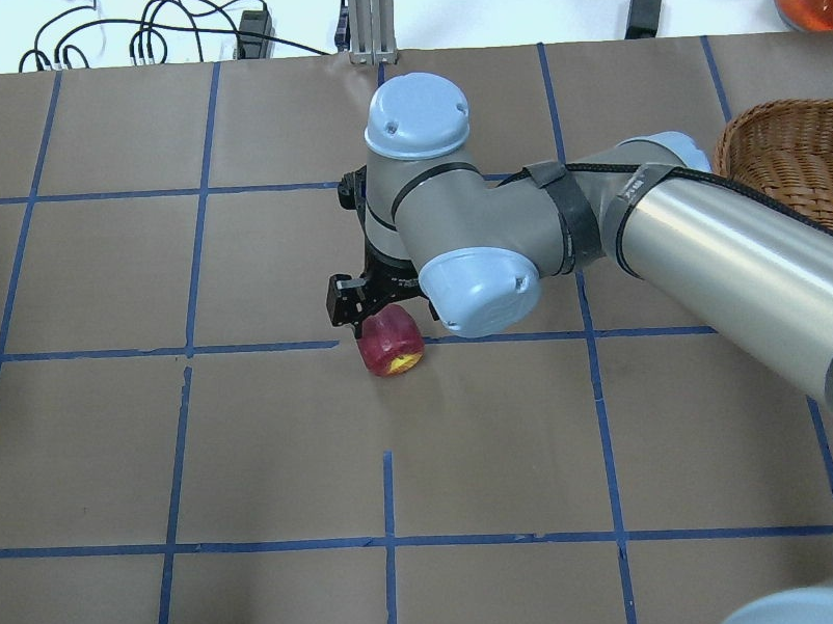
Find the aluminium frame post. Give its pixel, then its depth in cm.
(370, 3), 97.4 cm
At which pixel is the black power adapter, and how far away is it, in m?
(644, 12), 1.156 m
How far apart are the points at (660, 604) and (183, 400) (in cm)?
57.2
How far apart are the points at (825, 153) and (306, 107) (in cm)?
69.7
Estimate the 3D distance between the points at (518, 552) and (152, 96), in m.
0.82
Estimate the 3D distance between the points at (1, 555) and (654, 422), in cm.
74.7
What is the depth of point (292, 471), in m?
0.83
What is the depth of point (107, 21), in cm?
124.1
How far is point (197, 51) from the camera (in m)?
1.19
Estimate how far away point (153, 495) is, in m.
0.82
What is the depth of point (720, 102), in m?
1.00
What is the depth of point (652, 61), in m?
1.04
